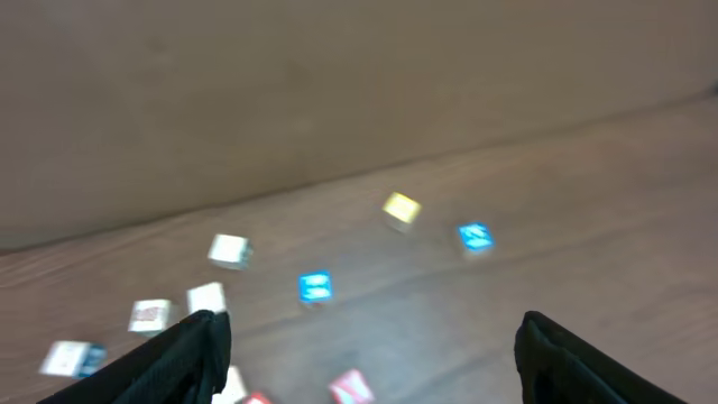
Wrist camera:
(1) If this picture were rotated 180 degrees, would the red-edged cube seen at x=350, y=387 end up to the left or right of the cream cube seen at x=230, y=250?
Solution: left
(2) If someone blew on the cream cube seen at x=230, y=250 from the side facing away from the middle of the photo, which way would it drift in the image, left or right?
Solution: right
